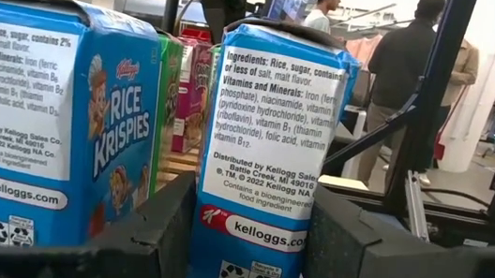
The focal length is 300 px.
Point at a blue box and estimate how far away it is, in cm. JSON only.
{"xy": [274, 162], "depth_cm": 7.9}
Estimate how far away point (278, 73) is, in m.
0.076
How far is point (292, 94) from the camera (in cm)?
7.6
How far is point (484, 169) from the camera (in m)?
4.099
